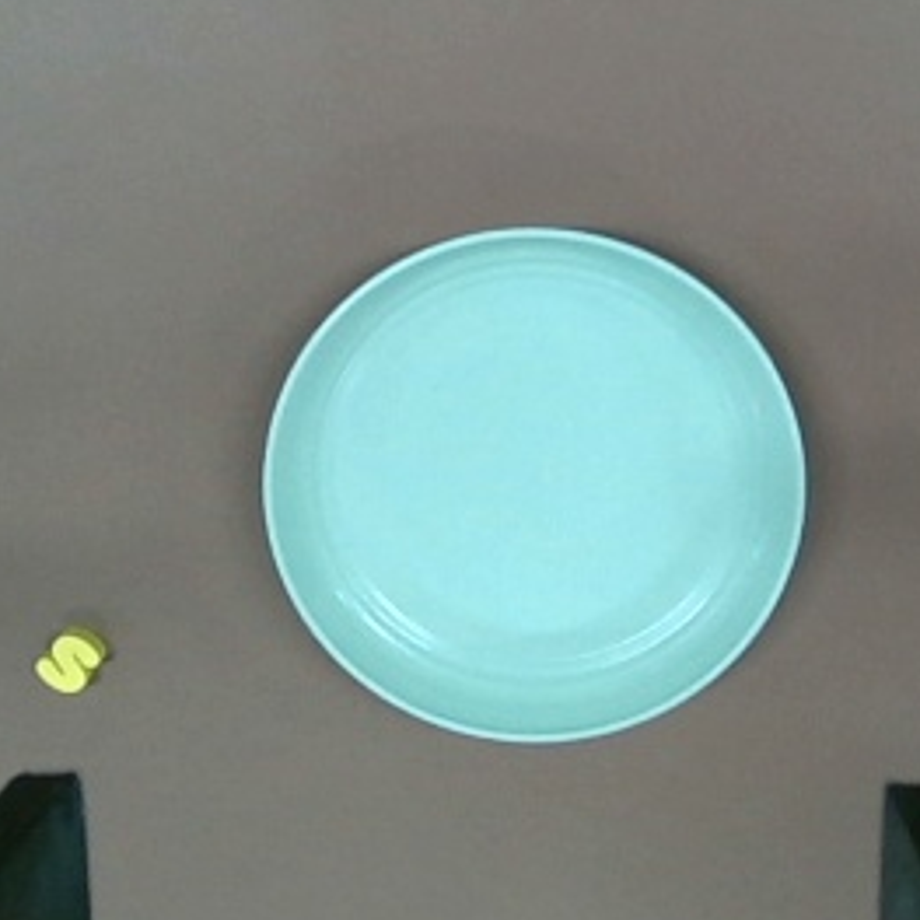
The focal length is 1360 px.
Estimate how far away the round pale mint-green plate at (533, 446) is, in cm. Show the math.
Real size ≈ 19.7 cm
Edge pixels: (264, 484), (802, 484)
Size in the image = 802 − 264 = 538 px
Depth = focal length × real size / size in the image = 1360 × 19.7 / 538 = 49.8 cm
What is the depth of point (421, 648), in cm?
52.4
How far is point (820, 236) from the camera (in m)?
0.497
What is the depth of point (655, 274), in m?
0.482
